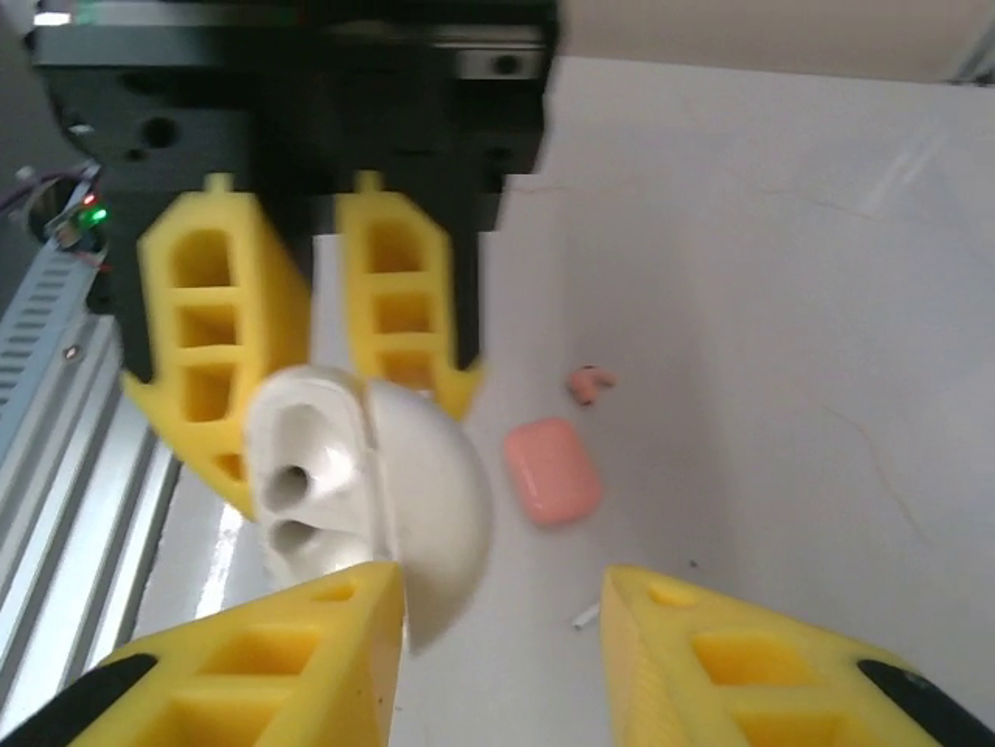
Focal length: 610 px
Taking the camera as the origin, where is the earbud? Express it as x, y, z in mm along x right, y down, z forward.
[58, 7, 374]

